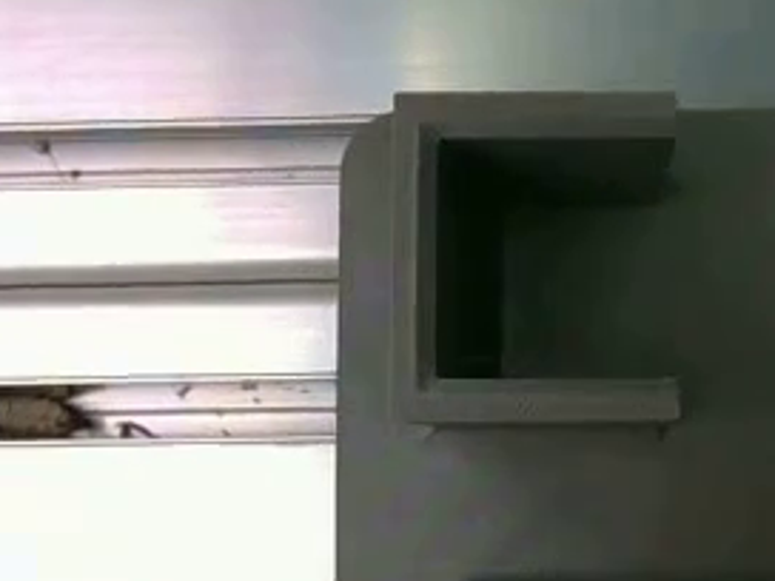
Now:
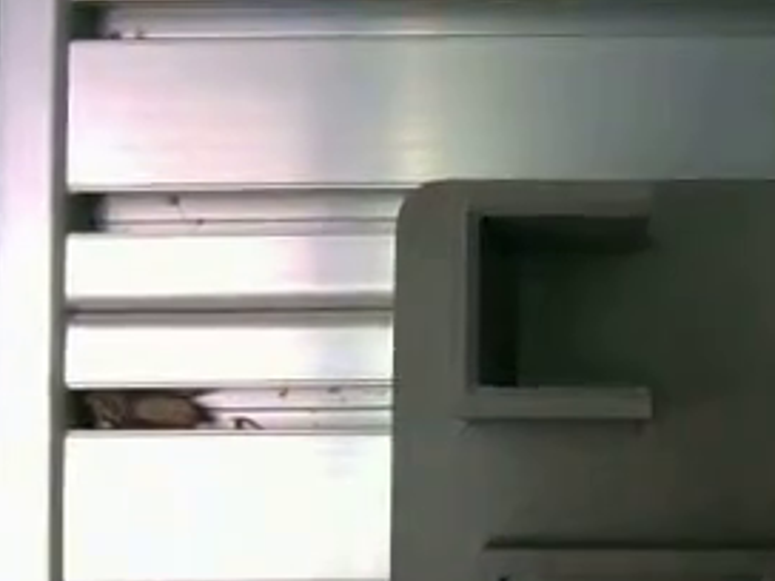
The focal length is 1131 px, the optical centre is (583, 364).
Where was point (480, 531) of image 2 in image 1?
[449, 573]
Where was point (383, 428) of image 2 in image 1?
[315, 436]
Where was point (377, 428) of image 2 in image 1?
[306, 436]
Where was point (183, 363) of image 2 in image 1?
[53, 353]
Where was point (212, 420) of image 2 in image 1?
[91, 426]
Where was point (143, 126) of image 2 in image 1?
[5, 45]
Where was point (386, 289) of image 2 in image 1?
[325, 256]
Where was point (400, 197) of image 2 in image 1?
[344, 137]
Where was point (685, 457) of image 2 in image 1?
[720, 474]
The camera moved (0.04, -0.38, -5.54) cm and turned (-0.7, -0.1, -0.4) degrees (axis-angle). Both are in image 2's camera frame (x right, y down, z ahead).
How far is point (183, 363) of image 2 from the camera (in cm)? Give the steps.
Same point in image 1: (53, 353)
Lens distortion: small
Corrected for the turn = (53, 353) rotated by (0.7, 0.1, 0.4) degrees = (55, 336)
Disparity in x = 55 − 183 = -128 px
Pixels from centre = 55 − 583 = -528 px
Depth = (focal length × move right − pixels from centre × move ahead) ÷ disparity = (1131 × 0.04 − (-528) × (-5.54)) ÷ (-128) = (45.24 − 2925.12) ÷ (-128) = -2879.88 ÷ (-128) = 22.5 cm
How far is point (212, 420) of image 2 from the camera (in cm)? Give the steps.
Same point in image 1: (91, 426)
Lens distortion: small
Corrected for the turn = (91, 426) rotated by (0.7, 0.1, 0.4) degrees = (93, 409)
Disparity in x = 93 − 212 = -119 px
Pixels from centre = 93 − 583 = -490 px
Depth = (focal length × move right − pixels from centre × move ahead) ÷ disparity = (1131 × 0.04 − (-490) × (-5.54)) ÷ (-119) = (45.24 − 2714.6) ÷ (-119) = -2669.36 ÷ (-119) = 22.4 cm
